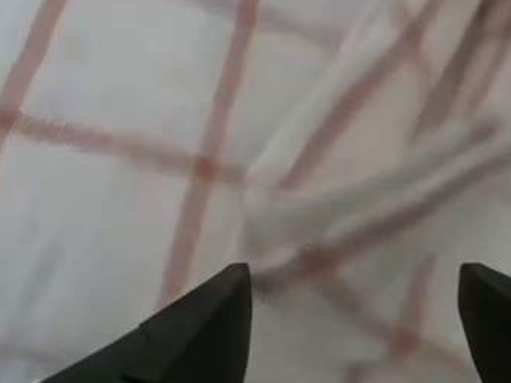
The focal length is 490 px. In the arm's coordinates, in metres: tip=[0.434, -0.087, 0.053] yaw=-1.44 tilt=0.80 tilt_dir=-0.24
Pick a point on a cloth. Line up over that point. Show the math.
Cloth: pixel (136, 108)
Spot straight below the gripper: (289, 327)
Gap right in the image ≈ -0.054 m
Gap up in the image ≈ 0.067 m
Image right, in the arm's axes = (cos(yaw), sin(yaw)) = (cos(-1.44), sin(-1.44)) = (0.130, -0.991)
Image up, in the arm's axes = (-sin(yaw), cos(yaw)) = (0.991, 0.130)
Move = gap right · image right + gap up · image up = -0.054 · (0.130, -0.991) + 0.067 · (0.991, 0.130) = (0.059, 0.062) m
Target = tip + move = (0.434, -0.087) + (0.059, 0.062) = (0.493, -0.025) m
Length of the move = √(0.059² + 0.062²) = 0.086 m
Lined up before moving (within 0.02 m)? 0.086 ≥ 0.02, so no
